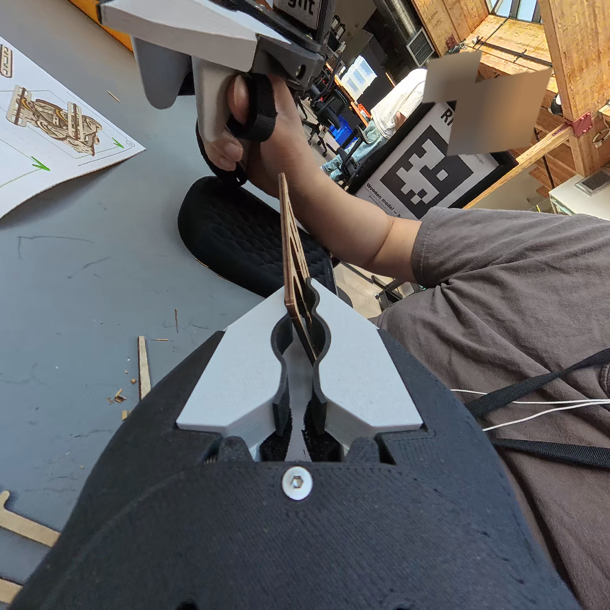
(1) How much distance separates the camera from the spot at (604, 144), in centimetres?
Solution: 406.4 centimetres
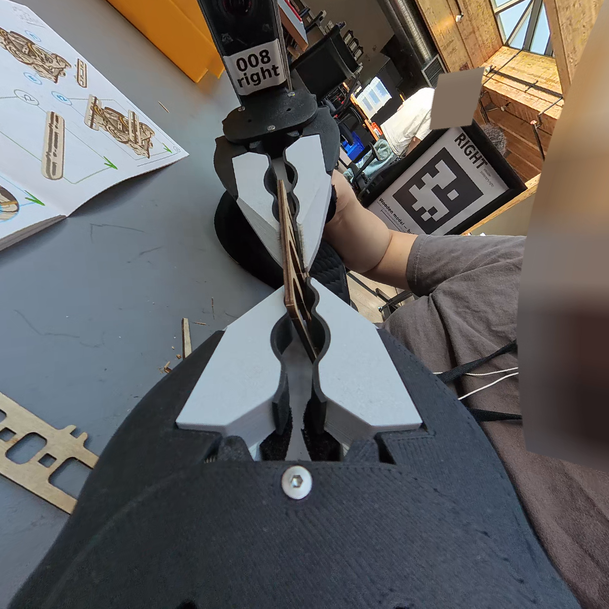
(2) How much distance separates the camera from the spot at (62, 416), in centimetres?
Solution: 10.5 centimetres
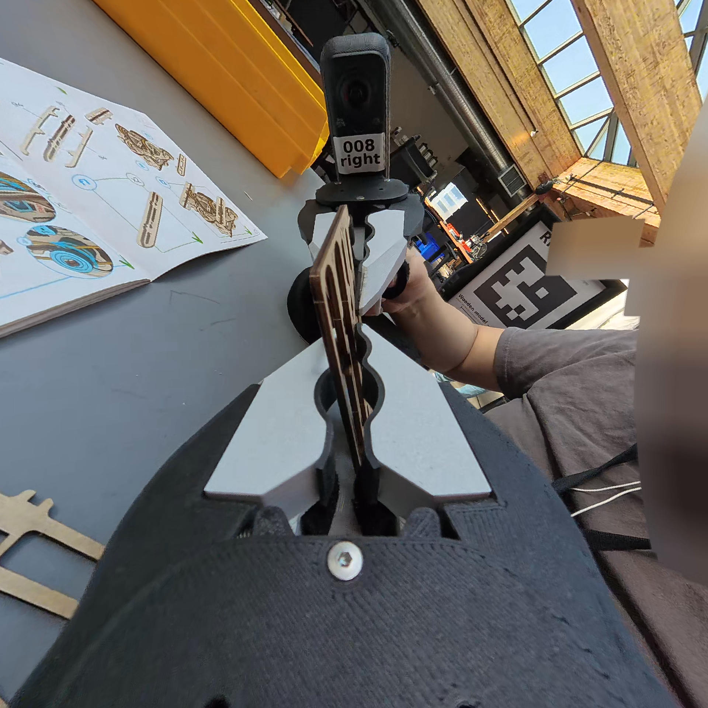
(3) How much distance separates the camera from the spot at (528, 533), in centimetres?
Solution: 5.7 centimetres
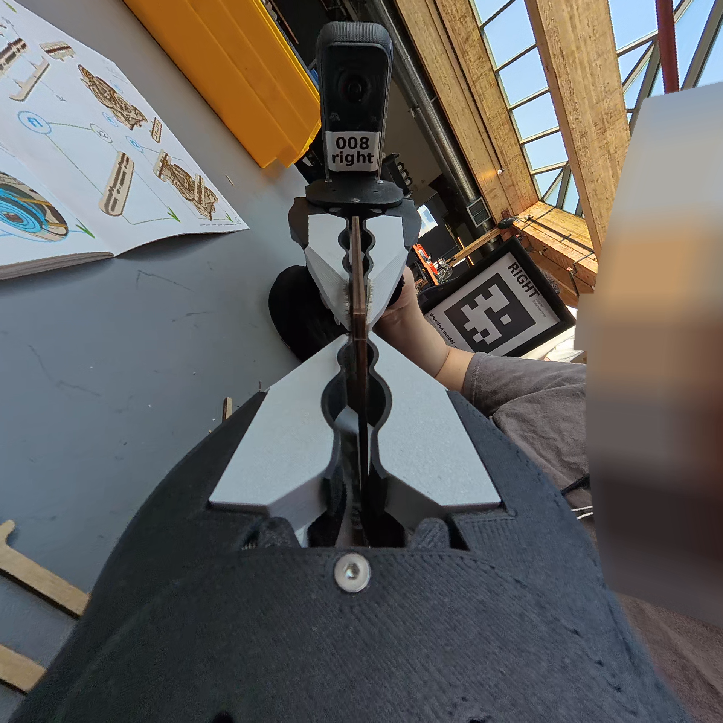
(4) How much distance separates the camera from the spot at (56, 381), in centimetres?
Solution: 10.0 centimetres
